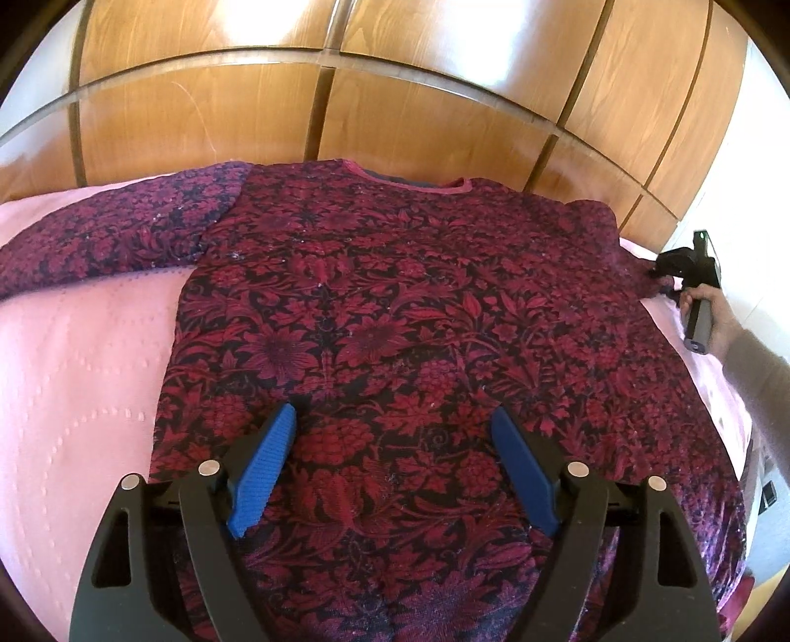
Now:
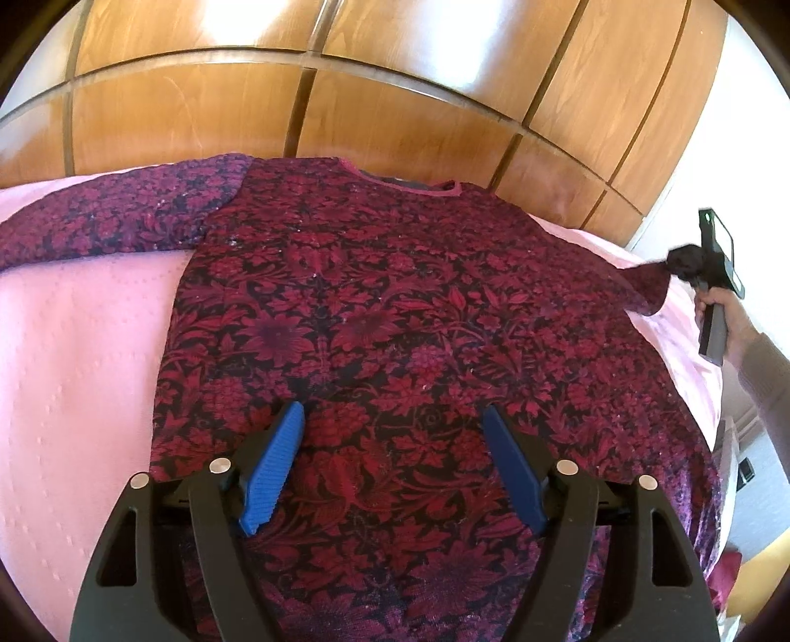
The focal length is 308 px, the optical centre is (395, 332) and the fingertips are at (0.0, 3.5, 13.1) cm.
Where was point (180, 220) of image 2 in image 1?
[177, 236]
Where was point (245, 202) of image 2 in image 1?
[245, 211]
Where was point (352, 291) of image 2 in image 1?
[359, 300]
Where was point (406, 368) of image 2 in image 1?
[414, 385]
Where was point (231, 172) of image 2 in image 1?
[230, 179]
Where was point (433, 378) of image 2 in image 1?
[442, 395]
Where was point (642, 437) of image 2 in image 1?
[661, 453]
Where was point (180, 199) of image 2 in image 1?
[176, 212]
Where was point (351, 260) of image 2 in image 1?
[358, 268]
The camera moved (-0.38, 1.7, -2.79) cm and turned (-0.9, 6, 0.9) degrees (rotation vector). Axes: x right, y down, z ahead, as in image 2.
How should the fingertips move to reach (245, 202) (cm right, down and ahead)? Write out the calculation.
Same point in image 1: (245, 211)
Lens distortion: too large to triangulate
Depth ≈ 19.6 cm
Right of the camera ≈ -11.2 cm
Down from the camera ≈ -9.7 cm
Offset = (right, down, depth) - fingertips = (-11.2, -9.7, 19.6) - (0.0, 3.5, 13.1) = (-11.2, -13.2, 6.5) cm
Would closing now pinch that exact spot? no
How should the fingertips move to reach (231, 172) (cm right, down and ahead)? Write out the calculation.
Same point in image 1: (230, 179)
Lens distortion: too large to triangulate
Depth ≈ 21.6 cm
Right of the camera ≈ -14.4 cm
Down from the camera ≈ -14.1 cm
Offset = (right, down, depth) - fingertips = (-14.4, -14.1, 21.6) - (0.0, 3.5, 13.1) = (-14.4, -17.6, 8.5) cm
Would closing now pinch that exact spot? no
